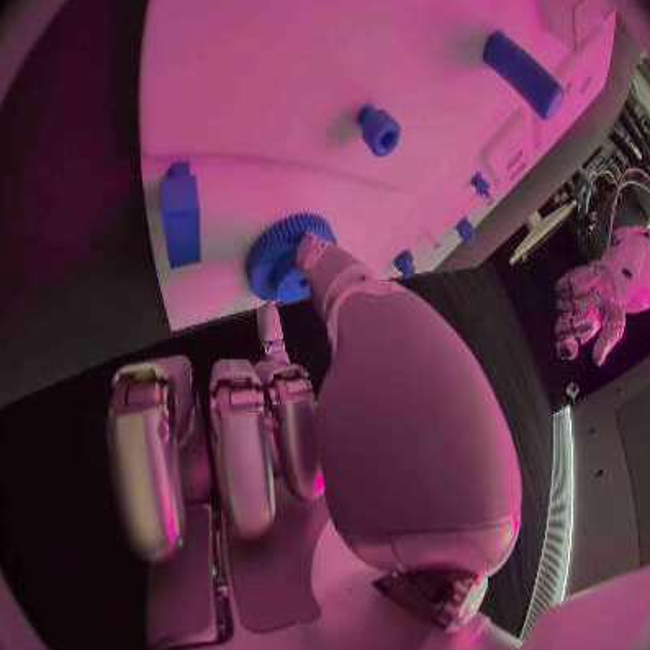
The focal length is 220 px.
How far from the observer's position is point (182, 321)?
133 millimetres

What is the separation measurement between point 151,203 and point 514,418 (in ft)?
5.50

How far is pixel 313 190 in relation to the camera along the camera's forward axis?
0.11 meters

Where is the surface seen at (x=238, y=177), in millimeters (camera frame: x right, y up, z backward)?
(-36, 49, -80)

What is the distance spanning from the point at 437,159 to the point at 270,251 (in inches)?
4.52

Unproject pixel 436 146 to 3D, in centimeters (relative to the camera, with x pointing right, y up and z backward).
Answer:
(6.4, 8.5, -10.4)

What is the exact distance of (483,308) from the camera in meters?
1.38

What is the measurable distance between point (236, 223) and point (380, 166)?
0.07 metres

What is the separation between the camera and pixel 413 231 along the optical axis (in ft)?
0.66

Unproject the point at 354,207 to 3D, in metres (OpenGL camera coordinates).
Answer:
(0.019, 0.061, -0.133)

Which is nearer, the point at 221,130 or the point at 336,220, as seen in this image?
the point at 221,130

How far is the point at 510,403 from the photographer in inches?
42.09

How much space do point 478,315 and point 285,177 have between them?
1639 mm

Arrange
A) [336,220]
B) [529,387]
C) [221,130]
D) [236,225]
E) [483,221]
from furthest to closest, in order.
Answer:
[529,387] → [483,221] → [336,220] → [236,225] → [221,130]

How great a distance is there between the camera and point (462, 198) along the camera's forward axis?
0.19m

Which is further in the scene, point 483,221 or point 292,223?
point 483,221

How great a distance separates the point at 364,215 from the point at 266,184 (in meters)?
0.08

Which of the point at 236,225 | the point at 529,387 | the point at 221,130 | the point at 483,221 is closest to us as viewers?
the point at 221,130

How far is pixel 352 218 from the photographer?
14.2 centimetres

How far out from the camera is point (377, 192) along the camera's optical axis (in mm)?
131

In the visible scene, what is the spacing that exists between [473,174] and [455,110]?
10.3 centimetres

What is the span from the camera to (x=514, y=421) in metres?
1.02

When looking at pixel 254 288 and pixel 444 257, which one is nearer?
pixel 254 288
